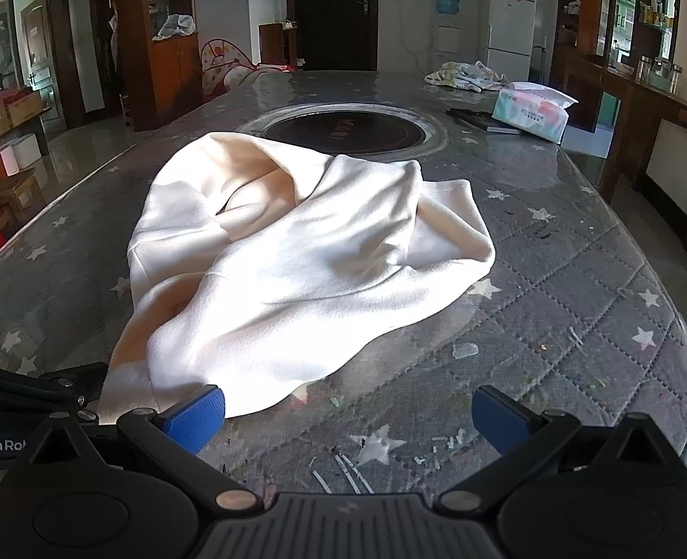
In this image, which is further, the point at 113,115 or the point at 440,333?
the point at 113,115

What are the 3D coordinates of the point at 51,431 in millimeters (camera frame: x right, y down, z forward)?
(-67, 34, 63)

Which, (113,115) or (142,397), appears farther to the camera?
(113,115)

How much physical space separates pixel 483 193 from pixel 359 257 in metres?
0.187

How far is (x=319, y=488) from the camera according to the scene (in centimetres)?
15.2

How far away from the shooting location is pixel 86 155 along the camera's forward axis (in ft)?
8.868

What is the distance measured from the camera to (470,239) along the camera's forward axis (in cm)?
28.1

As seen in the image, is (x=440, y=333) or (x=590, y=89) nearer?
(x=440, y=333)

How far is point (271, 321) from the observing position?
0.570ft

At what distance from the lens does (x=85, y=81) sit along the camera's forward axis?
11.185 feet

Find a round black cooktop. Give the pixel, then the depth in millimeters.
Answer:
[343, 130], 538 millimeters

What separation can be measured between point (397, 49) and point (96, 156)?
3361 mm

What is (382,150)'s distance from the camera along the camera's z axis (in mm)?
471

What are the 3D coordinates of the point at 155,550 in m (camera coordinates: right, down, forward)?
(-0.027, 0.038, 0.039)

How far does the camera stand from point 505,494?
0.177 feet

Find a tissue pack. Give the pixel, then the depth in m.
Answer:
[534,112], 0.516 m

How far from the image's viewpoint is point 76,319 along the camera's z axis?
0.233 metres

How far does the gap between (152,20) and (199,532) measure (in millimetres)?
4023

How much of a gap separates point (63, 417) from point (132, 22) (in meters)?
3.717

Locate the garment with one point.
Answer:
(297,259)
